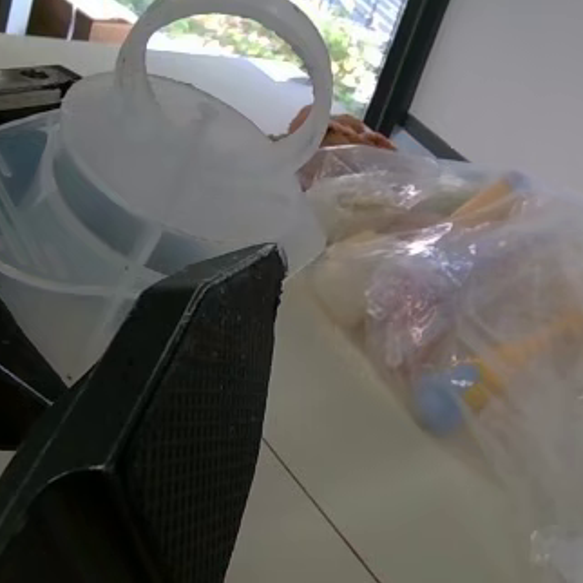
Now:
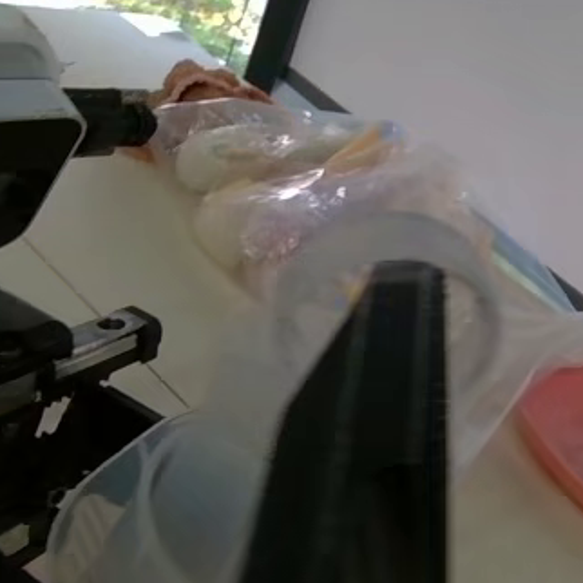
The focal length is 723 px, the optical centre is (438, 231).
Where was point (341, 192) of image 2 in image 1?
[472, 250]
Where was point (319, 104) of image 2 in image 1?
[439, 152]
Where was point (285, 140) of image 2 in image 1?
[411, 190]
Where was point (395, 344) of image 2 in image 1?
on the gripper
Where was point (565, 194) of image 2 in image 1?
out of view
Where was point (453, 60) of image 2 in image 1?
out of view
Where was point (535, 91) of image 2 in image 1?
out of view
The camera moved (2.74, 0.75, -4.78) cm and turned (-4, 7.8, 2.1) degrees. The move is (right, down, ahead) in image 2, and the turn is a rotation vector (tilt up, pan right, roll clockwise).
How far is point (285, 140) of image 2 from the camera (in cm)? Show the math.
In image 1: (411, 190)
Lens distortion: small
Corrected for the turn = (411, 190) rotated by (4, -7.8, -2.1) degrees = (308, 141)
Parallax in x = 308 - 285 = 23 px
Pixels from centre = 308 - 438 = -130 px
Depth = (focal length * move right - pixels from centre * move ahead) / parallax = (723 * 2.74 - (-130) * (-4.78)) / 23 = (1981.02 - 621.4) / 23 = 1359.62 / 23 = 59.1 cm
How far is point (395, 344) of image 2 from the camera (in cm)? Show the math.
In image 1: it moves with the camera, so can't triangulate
Estimated depth: about 7.3 cm
